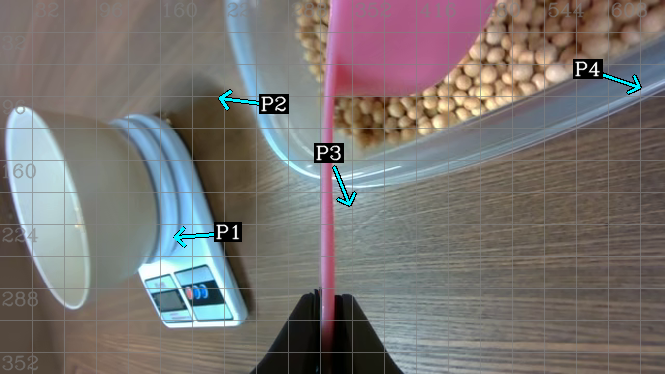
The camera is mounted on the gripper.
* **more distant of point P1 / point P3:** point P1
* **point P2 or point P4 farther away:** point P2
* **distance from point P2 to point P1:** 13 cm
